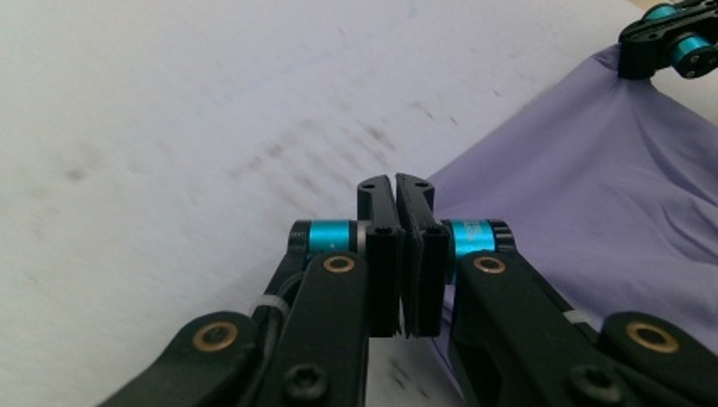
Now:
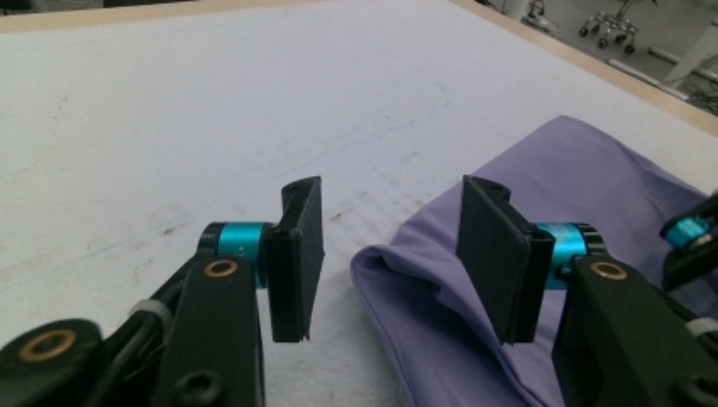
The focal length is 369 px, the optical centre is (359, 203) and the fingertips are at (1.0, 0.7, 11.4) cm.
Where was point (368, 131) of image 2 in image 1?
[318, 48]
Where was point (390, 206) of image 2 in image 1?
[338, 135]
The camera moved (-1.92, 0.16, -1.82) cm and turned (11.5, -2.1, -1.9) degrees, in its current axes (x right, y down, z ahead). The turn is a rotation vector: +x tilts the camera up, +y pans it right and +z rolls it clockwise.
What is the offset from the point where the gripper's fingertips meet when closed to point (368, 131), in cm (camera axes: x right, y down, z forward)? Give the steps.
Match in image 1: (318, 48)
Lens distortion: small
Corrected for the turn = (318, 48) rotated by (-11.5, 2.1, 1.9) degrees = (337, 129)
Disparity in x = 337 - 368 = -31 px
Pixels from centre = 337 - 359 = -22 px
Depth = (focal length * move right - pixels from centre * move ahead) / disparity = (369 * (-1.92) - (-22) * (-1.82)) / (-31) = (-708.48 - 40.04) / (-31) = -748.52 / (-31) = 24.1 cm
Right of the camera = (x - centre x) * depth / focal length = (368 - 359) * 24.1 / 369 = 0.6 cm
Down from the camera = (y - centre y) * depth / focal length = (131 - 203) * 24.1 / 369 = -4.7 cm
Offset = (right, down, depth) - fingertips = (0.6, -4.7, 24.1) - (1.0, 0.7, 11.4) = (-0.4, -5.4, 12.7) cm
Between the fingers? no
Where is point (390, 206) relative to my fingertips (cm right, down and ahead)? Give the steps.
Match in image 1: (338, 135)
Lens distortion: small
Corrected for the turn = (338, 135) rotated by (-11.5, 2.1, 1.9) degrees = (353, 209)
Disparity in x = 353 - 390 = -37 px
Pixels from centre = 353 - 359 = -6 px
Depth = (focal length * move right - pixels from centre * move ahead) / disparity = (369 * (-1.92) - (-6) * (-1.82)) / (-37) = (-708.48 - 10.92) / (-37) = -719.4 / (-37) = 19.4 cm
Right of the camera = (x - centre x) * depth / focal length = (390 - 359) * 19.4 / 369 = 1.6 cm
Down from the camera = (y - centre y) * depth / focal length = (206 - 203) * 19.4 / 369 = 0.2 cm
Offset = (right, down, depth) - fingertips = (1.6, 0.2, 19.4) - (1.0, 0.7, 11.4) = (0.6, -0.5, 8.0) cm
Between the fingers? no
